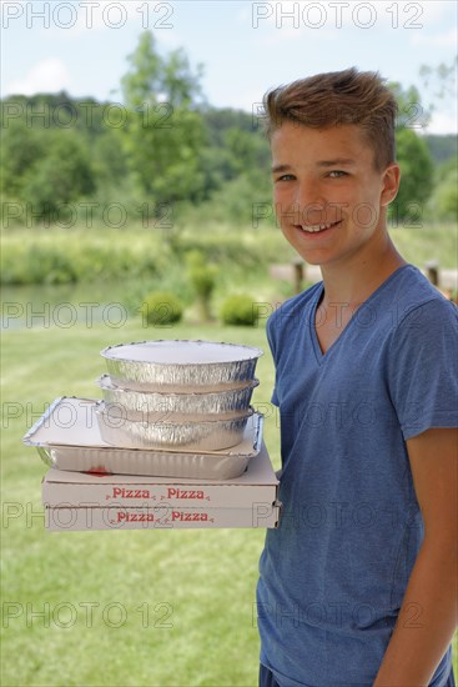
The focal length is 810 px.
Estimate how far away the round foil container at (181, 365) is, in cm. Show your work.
Opposite edges: (100, 355), (262, 355)
True size: about 19.2 cm
Size in the image = 262 - 100 = 162 px
Distance = focal length * true size / size in the image = 810 * 19.2 / 162 = 96.0 cm
